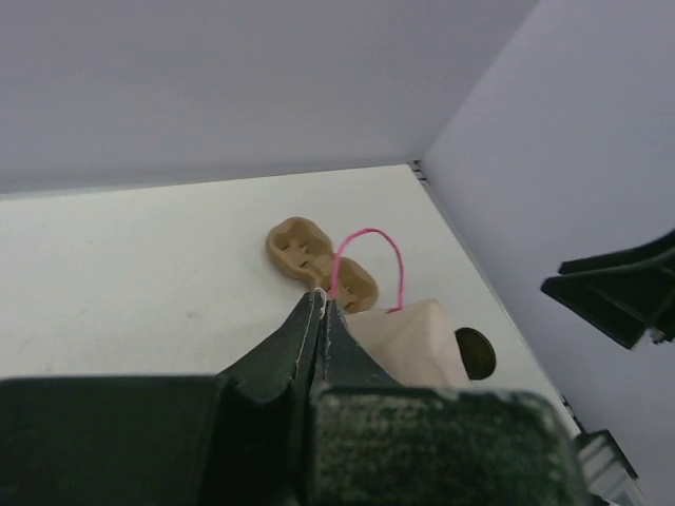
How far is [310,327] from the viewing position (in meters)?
0.109

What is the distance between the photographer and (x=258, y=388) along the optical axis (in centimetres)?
7.0

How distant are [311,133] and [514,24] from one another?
1.473ft

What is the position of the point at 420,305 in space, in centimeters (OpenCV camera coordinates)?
(9.8, 5.5, 48.0)

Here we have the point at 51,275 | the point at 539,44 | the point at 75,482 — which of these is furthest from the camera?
the point at 539,44

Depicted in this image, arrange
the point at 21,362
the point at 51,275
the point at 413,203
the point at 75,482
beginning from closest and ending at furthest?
the point at 75,482 → the point at 21,362 → the point at 51,275 → the point at 413,203

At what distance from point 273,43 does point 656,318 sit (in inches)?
22.97

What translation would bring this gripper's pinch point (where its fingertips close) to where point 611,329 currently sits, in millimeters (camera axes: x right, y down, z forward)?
(223, 39, 174)

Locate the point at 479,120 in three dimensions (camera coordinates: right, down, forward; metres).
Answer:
(0.327, -0.311, 0.937)

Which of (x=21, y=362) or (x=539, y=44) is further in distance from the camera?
(x=539, y=44)

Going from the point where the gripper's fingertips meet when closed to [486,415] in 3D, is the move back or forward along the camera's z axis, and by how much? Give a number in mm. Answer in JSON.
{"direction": "back", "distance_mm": 118}

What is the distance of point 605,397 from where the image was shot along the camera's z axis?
803 mm

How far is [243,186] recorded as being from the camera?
2.679 feet

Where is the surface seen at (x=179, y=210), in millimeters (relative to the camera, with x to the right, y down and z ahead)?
(-275, -84, 732)

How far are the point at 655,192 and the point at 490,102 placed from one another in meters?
0.376

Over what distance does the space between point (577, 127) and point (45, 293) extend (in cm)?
92.6

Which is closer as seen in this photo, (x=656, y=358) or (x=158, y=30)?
(x=158, y=30)

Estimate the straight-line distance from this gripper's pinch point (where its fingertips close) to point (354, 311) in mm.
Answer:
556

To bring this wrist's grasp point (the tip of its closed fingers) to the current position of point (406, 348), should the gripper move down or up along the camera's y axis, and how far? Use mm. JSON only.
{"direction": "down", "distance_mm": 96}

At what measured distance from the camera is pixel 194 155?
0.750 meters

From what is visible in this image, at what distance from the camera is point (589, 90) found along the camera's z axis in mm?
736

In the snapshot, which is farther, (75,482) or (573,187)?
(573,187)

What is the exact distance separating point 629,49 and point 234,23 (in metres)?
0.632

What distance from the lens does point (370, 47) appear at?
0.701 metres

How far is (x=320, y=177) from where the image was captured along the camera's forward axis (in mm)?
912

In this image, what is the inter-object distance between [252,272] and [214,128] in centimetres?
25.7

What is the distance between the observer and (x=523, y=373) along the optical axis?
32.58 inches
